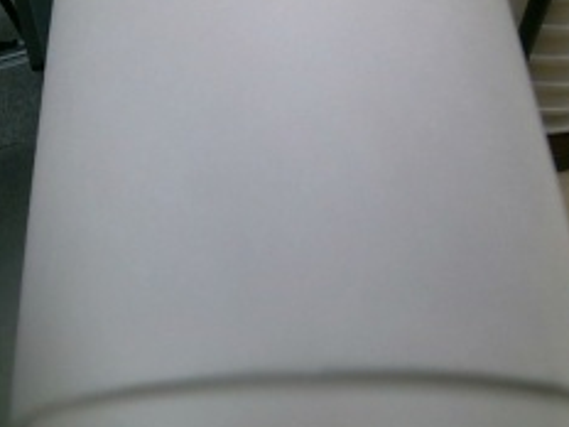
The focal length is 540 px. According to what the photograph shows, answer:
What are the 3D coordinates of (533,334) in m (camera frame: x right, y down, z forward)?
(0.030, 0.015, 0.069)

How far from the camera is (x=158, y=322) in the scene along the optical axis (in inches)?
2.38

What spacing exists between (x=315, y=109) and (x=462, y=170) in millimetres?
21

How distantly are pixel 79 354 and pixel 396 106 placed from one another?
0.166ft

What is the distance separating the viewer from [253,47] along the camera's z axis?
0.070 metres

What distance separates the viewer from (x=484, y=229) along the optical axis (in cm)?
7.1

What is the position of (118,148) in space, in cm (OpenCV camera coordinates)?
(-2.2, -0.9, 7.0)

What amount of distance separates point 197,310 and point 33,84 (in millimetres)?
1450

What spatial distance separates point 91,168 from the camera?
0.070m

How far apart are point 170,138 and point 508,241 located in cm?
4.6

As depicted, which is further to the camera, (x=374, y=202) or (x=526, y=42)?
(x=526, y=42)

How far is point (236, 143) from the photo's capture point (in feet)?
0.218

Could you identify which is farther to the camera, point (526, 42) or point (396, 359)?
point (526, 42)

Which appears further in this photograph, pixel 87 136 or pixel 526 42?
pixel 526 42

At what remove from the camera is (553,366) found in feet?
0.227

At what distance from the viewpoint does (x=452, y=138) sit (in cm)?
7.3

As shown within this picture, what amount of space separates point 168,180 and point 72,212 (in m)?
0.015

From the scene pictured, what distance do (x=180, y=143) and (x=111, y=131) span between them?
11 millimetres

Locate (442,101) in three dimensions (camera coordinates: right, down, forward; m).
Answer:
(0.021, -0.015, 0.074)

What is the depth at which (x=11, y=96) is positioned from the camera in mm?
1306

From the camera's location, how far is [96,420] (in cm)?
6.0
